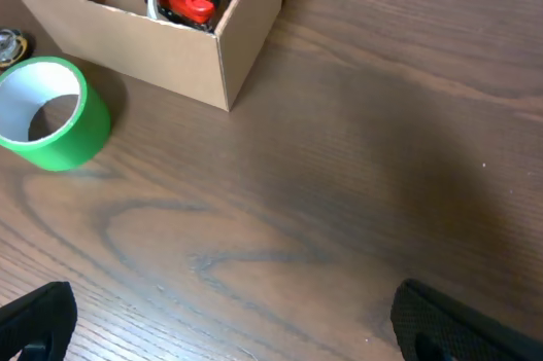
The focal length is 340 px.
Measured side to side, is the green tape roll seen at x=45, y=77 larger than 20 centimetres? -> no
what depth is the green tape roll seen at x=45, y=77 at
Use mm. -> 303 millimetres
